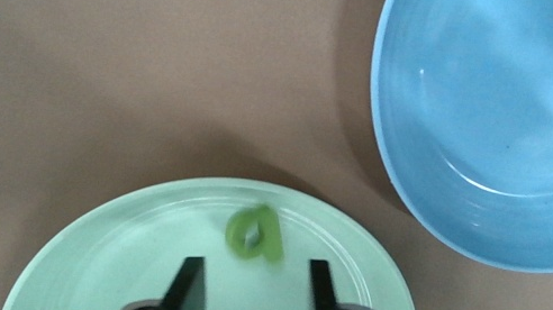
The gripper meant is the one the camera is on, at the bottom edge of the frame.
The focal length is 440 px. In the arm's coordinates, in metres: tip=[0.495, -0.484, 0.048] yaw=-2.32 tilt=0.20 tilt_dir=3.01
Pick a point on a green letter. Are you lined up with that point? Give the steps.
Green letter: at (253, 234)
Going straight down, the gripper lands at: (250, 235)
Offset right in the picture ≈ 0.001 m
Offset up in the picture ≈ 0.000 m
Picture right, in the arm's axes = (cos(yaw), sin(yaw)) = (cos(-2.32), sin(-2.32)) = (-0.681, -0.732)
Picture up, in the arm's axes = (-sin(yaw), cos(yaw)) = (0.732, -0.681)
Move = offset right · picture right + offset up · picture up = 0.001 · (-0.681, -0.732) + 0.000 · (0.732, -0.681) = (-0.001, -0.001) m
Goal = tip + move = (0.495, -0.484) + (-0.001, -0.001) = (0.494, -0.485) m
Distance to move = √((-0.001)² + (-0.001)²) = 0.001 m
Lined up (within 0.02 m)? 0.001 < 0.02, so yes
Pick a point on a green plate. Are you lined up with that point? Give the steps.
Green plate: at (89, 251)
Going straight down, the gripper lands at: (250, 235)
Offset right in the picture ≈ -0.074 m
Offset up in the picture ≈ -0.001 m
Picture right, in the arm's axes = (cos(yaw), sin(yaw)) = (cos(-2.32), sin(-2.32)) = (-0.681, -0.732)
Picture up, in the arm's axes = (-sin(yaw), cos(yaw)) = (0.732, -0.681)
Move = offset right · picture right + offset up · picture up = -0.074 · (-0.681, -0.732) + (-0.001) · (0.732, -0.681) = (0.050, 0.055) m
Goal = tip + move = (0.495, -0.484) + (0.050, 0.055) = (0.545, -0.429) m
Distance to move = √(0.050² + 0.055²) = 0.074 m
Lined up (within 0.02 m)? 0.074 ≥ 0.02, so no
